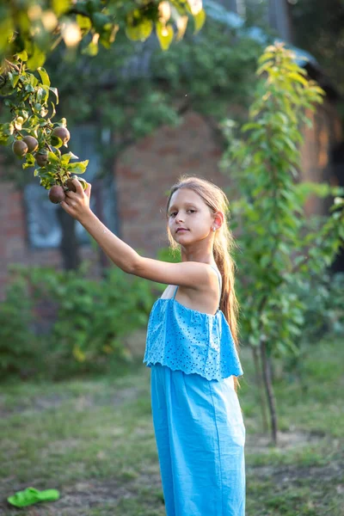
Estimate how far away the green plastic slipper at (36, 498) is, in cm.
334.0
